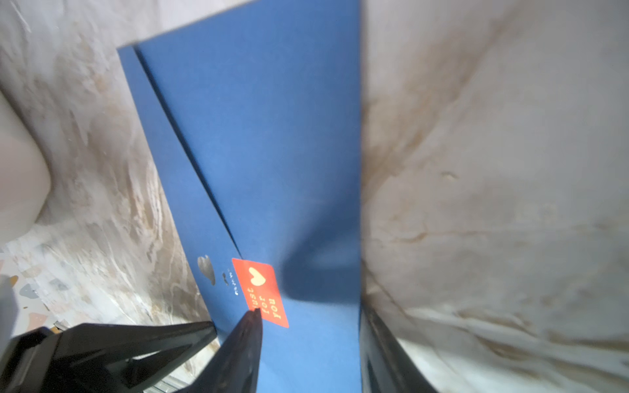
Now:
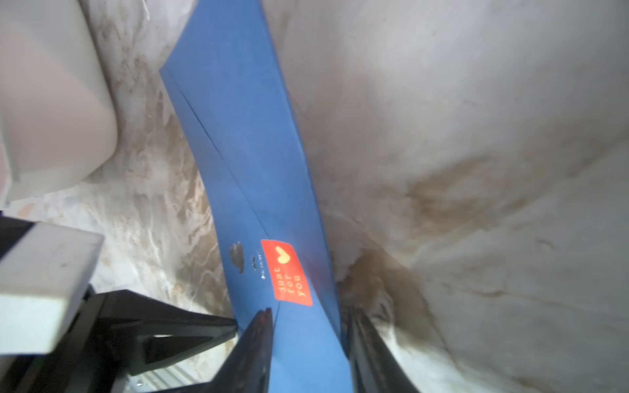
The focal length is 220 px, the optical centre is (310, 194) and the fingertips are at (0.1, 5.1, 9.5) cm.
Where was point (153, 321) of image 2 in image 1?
[117, 347]
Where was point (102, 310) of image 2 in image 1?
[57, 350]
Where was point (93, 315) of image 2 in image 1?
[48, 359]
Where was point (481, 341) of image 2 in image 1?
[419, 286]
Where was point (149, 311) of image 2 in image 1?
[112, 338]
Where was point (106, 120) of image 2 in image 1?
[30, 154]
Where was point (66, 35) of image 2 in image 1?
out of view
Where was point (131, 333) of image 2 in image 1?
[98, 364]
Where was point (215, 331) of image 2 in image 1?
[192, 338]
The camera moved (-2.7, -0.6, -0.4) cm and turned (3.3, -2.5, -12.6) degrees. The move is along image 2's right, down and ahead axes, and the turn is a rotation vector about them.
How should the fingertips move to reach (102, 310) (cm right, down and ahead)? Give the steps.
Match in image 1: (57, 350)
Lens distortion: small
Without the rotation = (57, 350) rotated by (-3.3, 2.5, 12.6) degrees = (42, 303)
Shift in x = 42 - 102 = -60 px
Pixels from centre = 42 - 310 = -268 px
Depth = (focal length × move right - pixels from centre × move ahead) / shift = (220 × (-2.7) - (-268) × (-0.4)) / (-60) = (-594 - 107.2) / (-60) = -701.2 / (-60) = 11.7 cm
Right of the camera ≈ -11.1 cm
Down from the camera ≈ 5.7 cm
From the fingertips = (right, down, depth) - fingertips = (-11.1, 5.7, 11.7) - (0.1, 5.1, 9.5) = (-11.2, 0.6, 2.2) cm
Between the fingers? no
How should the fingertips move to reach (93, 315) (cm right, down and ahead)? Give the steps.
Match in image 1: (48, 359)
Lens distortion: small
Without the rotation = (48, 359) rotated by (-3.3, 2.5, 12.6) degrees = (31, 310)
Shift in x = 31 - 93 = -62 px
Pixels from centre = 31 - 310 = -279 px
Depth = (focal length × move right - pixels from centre × move ahead) / shift = (220 × (-2.7) - (-279) × (-0.4)) / (-62) = (-594 - 111.6) / (-62) = -705.6 / (-62) = 11.4 cm
Right of the camera ≈ -11.2 cm
Down from the camera ≈ 5.9 cm
From the fingertips = (right, down, depth) - fingertips = (-11.2, 5.9, 11.4) - (0.1, 5.1, 9.5) = (-11.3, 0.8, 1.9) cm
Between the fingers? no
